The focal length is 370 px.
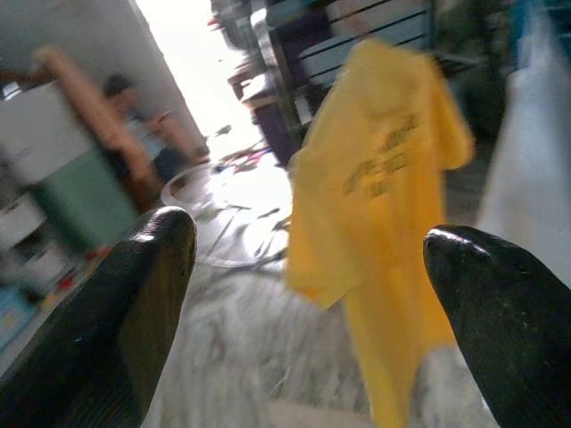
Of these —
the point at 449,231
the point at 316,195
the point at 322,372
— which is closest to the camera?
the point at 449,231

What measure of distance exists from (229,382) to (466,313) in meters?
1.057

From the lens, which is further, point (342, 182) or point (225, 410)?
point (225, 410)

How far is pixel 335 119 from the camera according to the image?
42.2 centimetres

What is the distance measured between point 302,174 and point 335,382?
0.708 meters

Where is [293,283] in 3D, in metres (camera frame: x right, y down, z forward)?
(0.006, 0.092, 0.472)

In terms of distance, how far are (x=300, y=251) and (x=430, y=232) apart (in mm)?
346

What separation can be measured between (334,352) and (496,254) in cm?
98.2

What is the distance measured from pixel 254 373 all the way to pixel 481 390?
1029 millimetres

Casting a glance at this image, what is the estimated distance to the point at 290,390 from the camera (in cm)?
93.4

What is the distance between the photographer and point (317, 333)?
3.448 feet

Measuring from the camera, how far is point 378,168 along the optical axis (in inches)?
20.02

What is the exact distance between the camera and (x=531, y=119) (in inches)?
13.91

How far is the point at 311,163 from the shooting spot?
15.75 inches

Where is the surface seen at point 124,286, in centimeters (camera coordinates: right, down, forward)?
(-2.9, 1.3, 6.4)

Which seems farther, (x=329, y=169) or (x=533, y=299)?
(x=329, y=169)

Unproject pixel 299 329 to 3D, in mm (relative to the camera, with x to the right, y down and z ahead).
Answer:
(33, 348, 1087)

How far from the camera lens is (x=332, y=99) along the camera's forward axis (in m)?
0.418

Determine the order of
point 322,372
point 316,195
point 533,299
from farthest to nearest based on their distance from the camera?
point 322,372, point 316,195, point 533,299

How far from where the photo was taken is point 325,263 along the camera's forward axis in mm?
442

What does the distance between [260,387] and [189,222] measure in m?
0.989

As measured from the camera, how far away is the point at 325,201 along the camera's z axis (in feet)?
1.380
